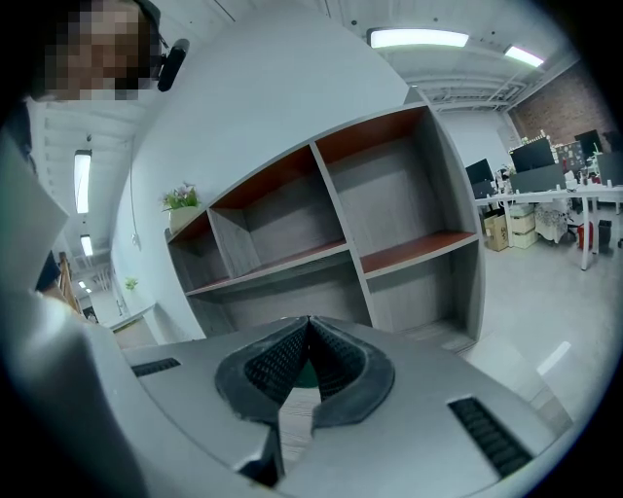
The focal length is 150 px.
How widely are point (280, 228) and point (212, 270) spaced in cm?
37.9

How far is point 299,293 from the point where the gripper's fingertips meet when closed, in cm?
36.1

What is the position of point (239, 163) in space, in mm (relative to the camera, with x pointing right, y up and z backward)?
(-251, 285, -438)

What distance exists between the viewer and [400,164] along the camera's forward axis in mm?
314

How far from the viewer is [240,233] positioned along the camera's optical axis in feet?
1.40

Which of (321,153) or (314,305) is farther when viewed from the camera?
(314,305)

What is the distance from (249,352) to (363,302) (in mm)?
406

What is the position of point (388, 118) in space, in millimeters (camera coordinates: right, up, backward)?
(146, 245, -208)

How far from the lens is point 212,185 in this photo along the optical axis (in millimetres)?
486

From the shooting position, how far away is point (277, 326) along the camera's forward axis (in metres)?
0.09

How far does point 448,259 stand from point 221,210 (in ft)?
2.13

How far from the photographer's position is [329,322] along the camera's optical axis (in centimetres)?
9.4

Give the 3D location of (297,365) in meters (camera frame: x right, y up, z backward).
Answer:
(-0.011, -0.082, -0.085)

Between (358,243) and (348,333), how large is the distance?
1.060 feet

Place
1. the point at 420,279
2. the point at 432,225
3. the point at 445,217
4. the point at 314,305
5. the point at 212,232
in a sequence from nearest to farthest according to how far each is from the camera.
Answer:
the point at 445,217
the point at 432,225
the point at 420,279
the point at 314,305
the point at 212,232

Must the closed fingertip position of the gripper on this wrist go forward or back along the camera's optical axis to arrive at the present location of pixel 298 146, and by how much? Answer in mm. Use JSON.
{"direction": "forward", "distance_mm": 145}

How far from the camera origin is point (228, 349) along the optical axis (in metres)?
0.06

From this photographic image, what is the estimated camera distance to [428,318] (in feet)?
1.16

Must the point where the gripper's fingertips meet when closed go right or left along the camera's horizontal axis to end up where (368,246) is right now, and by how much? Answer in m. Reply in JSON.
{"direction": "right", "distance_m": 0.155}

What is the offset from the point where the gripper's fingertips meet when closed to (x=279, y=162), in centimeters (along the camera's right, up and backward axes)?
(-6.1, 22.7, -17.1)

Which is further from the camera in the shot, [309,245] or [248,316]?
[248,316]

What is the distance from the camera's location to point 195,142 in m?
0.48

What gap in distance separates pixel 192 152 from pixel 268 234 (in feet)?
1.91

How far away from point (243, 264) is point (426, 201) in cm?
52.8

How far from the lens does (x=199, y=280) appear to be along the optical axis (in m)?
0.52

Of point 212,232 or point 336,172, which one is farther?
point 212,232

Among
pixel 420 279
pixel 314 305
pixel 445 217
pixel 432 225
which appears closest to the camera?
pixel 445 217
